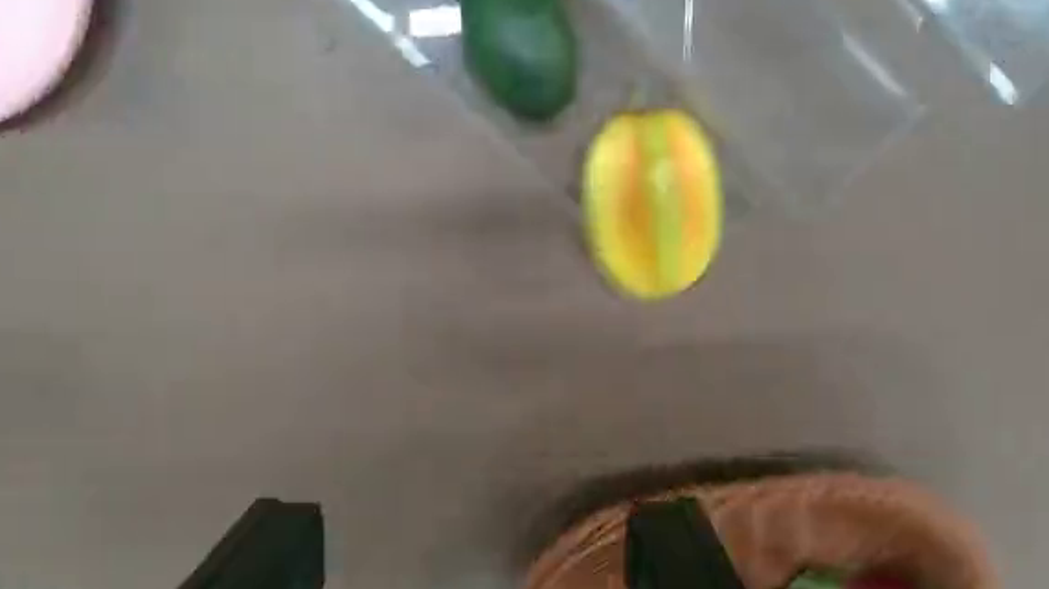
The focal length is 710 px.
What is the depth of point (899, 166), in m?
0.458
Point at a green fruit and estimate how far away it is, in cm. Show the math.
Pixel: (517, 33)
Opposite edges: (463, 32), (569, 20)
Span in pixels = √((569 − 463)² + (32 − 20)²) = 107 px
True span ≈ 5.2 cm
Distance = focal length × true span ÷ span in pixels = 710 × 5.2 ÷ 107 = 34.5 cm
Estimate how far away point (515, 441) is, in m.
0.494
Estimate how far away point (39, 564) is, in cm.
49.5
